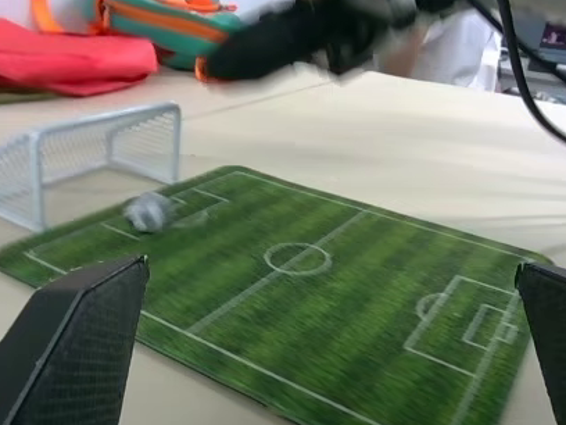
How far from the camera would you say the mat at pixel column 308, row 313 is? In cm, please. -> 23.1
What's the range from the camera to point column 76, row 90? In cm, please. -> 58.5
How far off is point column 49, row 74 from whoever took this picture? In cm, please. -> 56.7
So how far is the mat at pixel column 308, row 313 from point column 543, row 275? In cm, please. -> 14.4
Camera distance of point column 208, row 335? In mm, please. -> 212
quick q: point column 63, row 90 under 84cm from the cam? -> Yes.
